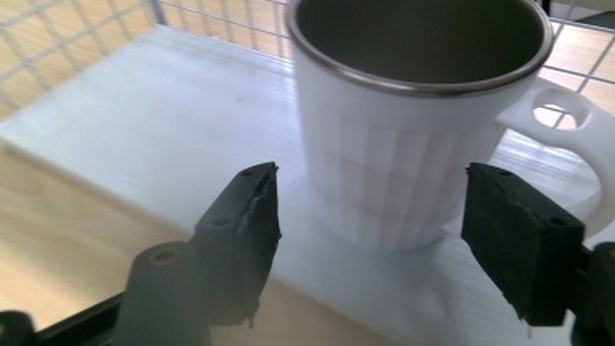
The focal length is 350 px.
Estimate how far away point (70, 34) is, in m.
0.330
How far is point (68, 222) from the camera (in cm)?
19.9
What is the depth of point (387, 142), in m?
0.110
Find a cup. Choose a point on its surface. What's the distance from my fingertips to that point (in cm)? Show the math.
Where the fingertips would meet: at (368, 187), depth ≈ 11.2 cm
Cup: at (422, 47), depth ≈ 15.5 cm
Ahead = object depth - fingertip depth = 15.5 - 11.2 = 4.3 cm
Right of the fingertips ≈ 2.8 cm
Down from the fingertips ≈ -6.0 cm
Total distance = √(ahead² + right² + down²) = √(4.3² + 2.8² + (-6.0)²) = 7.9 cm
